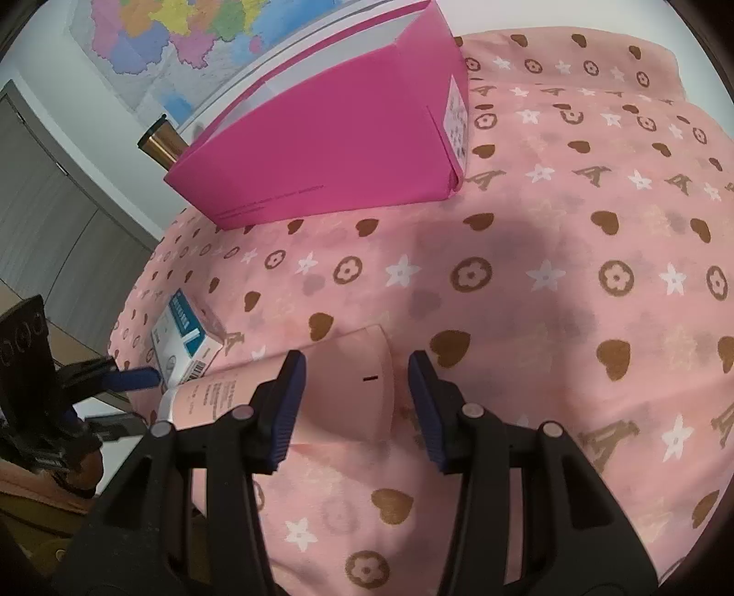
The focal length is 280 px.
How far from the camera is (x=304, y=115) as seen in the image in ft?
0.457

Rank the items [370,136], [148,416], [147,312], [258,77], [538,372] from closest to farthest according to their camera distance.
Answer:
[538,372]
[370,136]
[148,416]
[147,312]
[258,77]

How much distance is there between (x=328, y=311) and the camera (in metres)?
0.167

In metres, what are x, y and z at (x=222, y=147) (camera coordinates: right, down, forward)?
(-0.103, -0.108, 0.181)

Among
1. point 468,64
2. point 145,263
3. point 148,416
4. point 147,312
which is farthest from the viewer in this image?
point 145,263

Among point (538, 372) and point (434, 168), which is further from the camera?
point (434, 168)

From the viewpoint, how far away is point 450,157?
0.474 feet

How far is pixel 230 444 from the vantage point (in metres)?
0.061

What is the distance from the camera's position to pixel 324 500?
104mm

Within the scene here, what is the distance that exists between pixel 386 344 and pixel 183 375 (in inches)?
6.34

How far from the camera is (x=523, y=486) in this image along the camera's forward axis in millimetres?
55

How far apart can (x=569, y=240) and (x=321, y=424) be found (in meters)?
0.151

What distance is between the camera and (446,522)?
0.251 ft

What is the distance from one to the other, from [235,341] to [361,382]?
118 millimetres

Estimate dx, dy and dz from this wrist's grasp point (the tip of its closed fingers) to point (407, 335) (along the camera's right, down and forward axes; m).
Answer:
(0.023, -0.013, 0.004)

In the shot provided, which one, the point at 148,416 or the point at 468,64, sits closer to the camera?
the point at 148,416

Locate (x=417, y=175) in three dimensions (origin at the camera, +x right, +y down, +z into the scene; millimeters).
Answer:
(37, -68, 160)

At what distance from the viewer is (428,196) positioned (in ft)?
0.567

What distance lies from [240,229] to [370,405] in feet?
0.846

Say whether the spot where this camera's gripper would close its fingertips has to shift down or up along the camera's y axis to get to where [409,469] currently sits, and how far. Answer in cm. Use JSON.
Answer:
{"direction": "down", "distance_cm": 3.8}

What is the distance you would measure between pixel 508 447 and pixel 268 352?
0.149 metres

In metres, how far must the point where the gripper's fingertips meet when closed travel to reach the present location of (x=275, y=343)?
0.070

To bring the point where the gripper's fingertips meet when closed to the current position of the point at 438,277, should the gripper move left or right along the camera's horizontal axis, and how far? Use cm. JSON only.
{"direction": "right", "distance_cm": 4.2}

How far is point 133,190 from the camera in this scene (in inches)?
37.08

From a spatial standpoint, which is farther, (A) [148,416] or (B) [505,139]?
(A) [148,416]

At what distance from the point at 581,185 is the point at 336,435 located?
0.630 feet

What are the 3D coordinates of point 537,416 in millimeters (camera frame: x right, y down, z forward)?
(70, 50, 84)
